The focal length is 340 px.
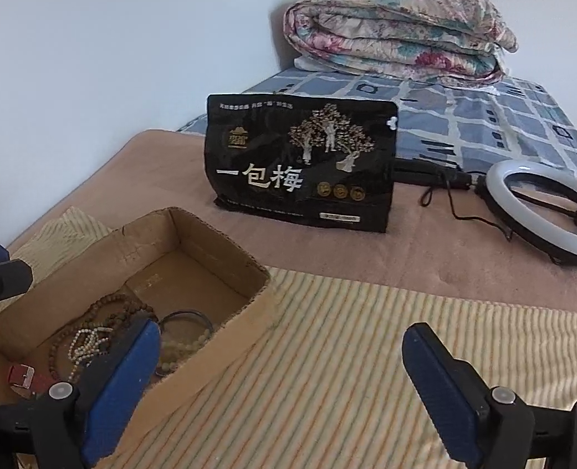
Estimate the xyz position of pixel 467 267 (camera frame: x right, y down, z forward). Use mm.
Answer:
(200, 37, 343)

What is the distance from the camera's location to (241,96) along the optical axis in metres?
0.38

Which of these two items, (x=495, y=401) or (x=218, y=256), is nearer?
(x=495, y=401)

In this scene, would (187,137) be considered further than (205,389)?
Yes

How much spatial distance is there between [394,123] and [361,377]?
0.25 meters

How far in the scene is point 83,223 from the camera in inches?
17.15

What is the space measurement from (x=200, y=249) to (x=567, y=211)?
20.36 inches

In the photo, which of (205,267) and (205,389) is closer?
(205,389)

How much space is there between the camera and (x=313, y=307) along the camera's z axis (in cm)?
31.8

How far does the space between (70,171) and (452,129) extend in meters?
0.78

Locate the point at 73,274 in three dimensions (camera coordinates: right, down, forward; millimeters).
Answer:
(-217, 42, 297)

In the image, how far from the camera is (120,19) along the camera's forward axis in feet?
1.66

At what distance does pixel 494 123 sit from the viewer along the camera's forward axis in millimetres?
696

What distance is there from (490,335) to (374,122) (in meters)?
0.25

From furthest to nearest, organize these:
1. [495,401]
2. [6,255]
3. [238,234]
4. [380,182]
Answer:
[238,234] → [380,182] → [6,255] → [495,401]

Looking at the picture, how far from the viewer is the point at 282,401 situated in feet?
0.81

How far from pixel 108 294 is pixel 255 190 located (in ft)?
0.71

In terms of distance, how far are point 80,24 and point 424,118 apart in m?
0.74

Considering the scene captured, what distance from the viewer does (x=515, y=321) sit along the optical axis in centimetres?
27.5

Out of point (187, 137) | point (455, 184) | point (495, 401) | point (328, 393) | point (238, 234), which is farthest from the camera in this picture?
point (187, 137)

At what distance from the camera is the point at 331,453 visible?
8.31 inches

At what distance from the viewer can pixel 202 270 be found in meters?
0.35

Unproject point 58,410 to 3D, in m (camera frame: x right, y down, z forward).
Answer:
(-0.054, 0.042, 0.059)
